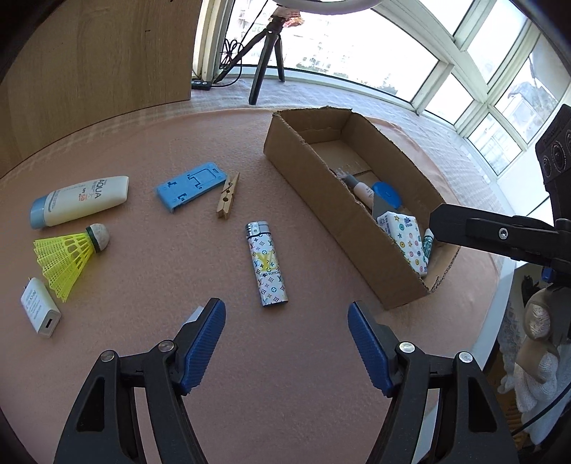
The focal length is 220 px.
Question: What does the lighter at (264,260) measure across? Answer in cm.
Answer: 2.1 cm

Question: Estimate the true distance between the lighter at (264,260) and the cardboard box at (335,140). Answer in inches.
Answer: 10.1 in

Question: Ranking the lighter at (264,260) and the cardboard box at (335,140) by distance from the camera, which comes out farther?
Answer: The cardboard box

